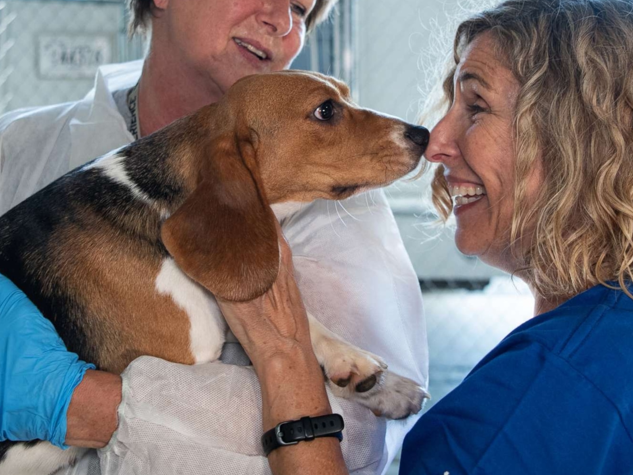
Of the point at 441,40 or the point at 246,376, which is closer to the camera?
the point at 246,376

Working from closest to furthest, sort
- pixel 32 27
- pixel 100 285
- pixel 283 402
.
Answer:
pixel 283 402
pixel 100 285
pixel 32 27

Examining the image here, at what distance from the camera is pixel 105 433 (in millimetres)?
1370

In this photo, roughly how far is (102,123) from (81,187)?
33 cm

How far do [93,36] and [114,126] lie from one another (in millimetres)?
3578

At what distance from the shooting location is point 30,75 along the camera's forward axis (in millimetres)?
5066

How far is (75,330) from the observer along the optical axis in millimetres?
1519

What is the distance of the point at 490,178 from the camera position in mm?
1368

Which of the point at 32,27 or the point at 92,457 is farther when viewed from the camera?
the point at 32,27

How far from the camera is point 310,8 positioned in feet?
6.34

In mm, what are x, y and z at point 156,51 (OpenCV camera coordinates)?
(-408, -474, 1894)

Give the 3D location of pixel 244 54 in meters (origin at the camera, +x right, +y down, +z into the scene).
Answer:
(-0.18, -0.44, 1.81)

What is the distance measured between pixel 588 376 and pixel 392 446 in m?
0.62

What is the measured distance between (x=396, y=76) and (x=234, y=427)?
4.08 meters

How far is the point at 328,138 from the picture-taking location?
1619 mm

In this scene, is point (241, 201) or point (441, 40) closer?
point (241, 201)

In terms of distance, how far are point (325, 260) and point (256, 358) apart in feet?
1.29

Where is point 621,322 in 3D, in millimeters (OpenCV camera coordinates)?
(438, 122, 1138)

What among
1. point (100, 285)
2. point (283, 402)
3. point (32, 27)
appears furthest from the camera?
point (32, 27)

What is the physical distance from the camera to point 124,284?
60.4 inches

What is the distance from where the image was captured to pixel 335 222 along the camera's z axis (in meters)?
1.75

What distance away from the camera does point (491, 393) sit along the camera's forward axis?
1.11 metres

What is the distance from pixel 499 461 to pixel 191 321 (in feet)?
2.30
